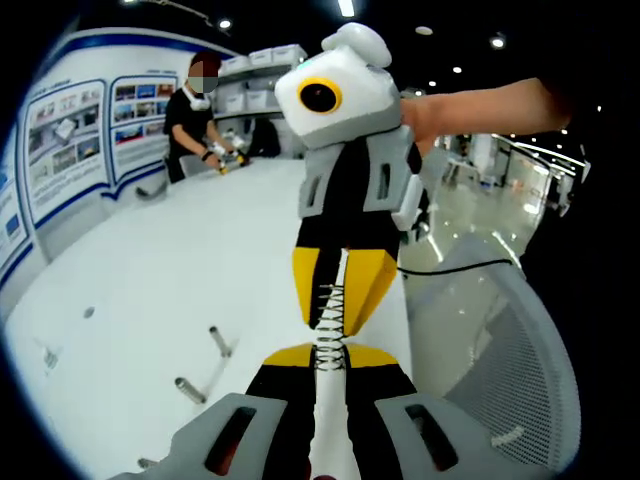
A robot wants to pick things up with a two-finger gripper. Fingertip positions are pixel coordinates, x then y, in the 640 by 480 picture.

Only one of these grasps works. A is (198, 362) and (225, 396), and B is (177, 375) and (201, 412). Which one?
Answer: B

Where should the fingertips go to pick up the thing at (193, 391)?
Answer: [[177, 406], [204, 377]]

